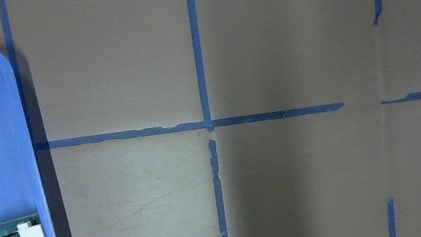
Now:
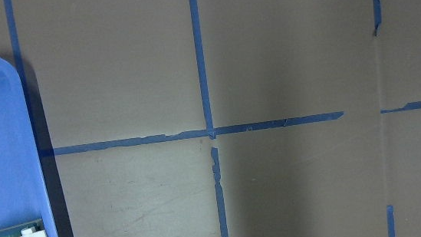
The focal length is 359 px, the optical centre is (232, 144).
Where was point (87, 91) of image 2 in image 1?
[82, 83]
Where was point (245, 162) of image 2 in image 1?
[244, 154]
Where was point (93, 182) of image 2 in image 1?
[90, 175]
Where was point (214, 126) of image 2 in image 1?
[212, 119]
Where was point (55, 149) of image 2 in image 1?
[50, 142]
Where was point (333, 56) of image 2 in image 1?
[333, 46]
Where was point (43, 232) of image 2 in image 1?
[39, 227]
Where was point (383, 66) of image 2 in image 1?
[384, 56]
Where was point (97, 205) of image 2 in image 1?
[93, 199]
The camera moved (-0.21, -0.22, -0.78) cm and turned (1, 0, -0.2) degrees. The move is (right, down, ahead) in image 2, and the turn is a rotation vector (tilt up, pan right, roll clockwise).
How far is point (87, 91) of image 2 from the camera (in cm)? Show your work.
In image 1: (82, 83)
Lens distortion: small
With the camera's turn undone = (82, 83) rotated by (-1, 0, 0.2) degrees = (83, 89)
Shift in x = 83 - 87 = -4 px, too small to triangulate
Depth by eye ≈ 47.1 cm
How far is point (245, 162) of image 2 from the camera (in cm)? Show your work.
In image 1: (244, 154)
Lens distortion: small
With the camera's turn undone = (244, 154) rotated by (-1, 0, 0.2) degrees = (244, 160)
Shift in y = 160 - 162 = -2 px, too small to triangulate
Depth by eye ≈ 49.8 cm
